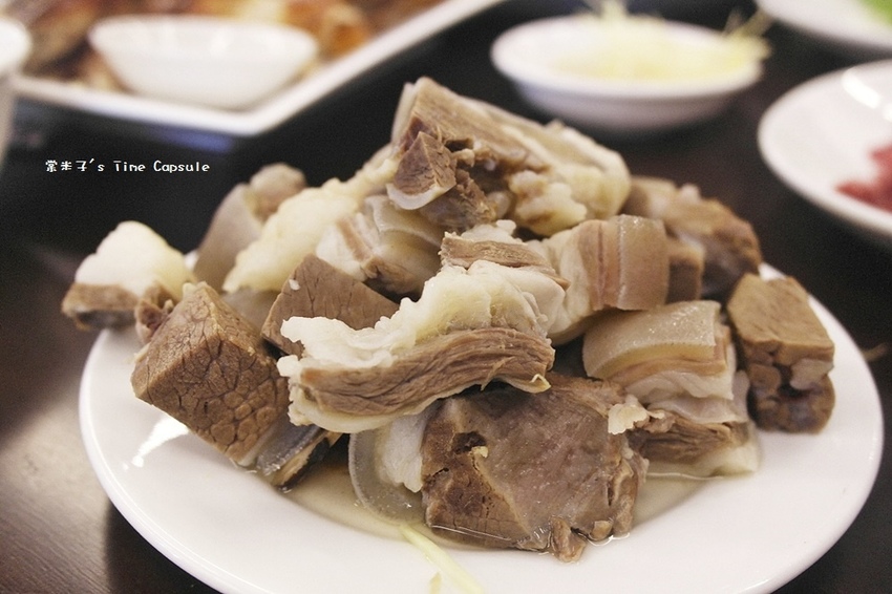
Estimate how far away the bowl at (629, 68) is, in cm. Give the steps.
Edge pixels: (491, 57), (766, 57)
Actual span ≈ 11.3 cm
Apparent span = 766 - 491 = 275 px
Focal length ≈ 1070 px
Depth = focal length · actual span / apparent span = 1070 · 11.3 / 275 = 44.0 cm
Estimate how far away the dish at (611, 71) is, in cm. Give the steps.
Edge pixels: (491, 49), (754, 84)
Actual span ≈ 10.9 cm
Apparent span = √((754 - 491)² + (84 - 49)²) = 265 px
Depth = focal length · actual span / apparent span = 1070 · 10.9 / 265 = 44.0 cm
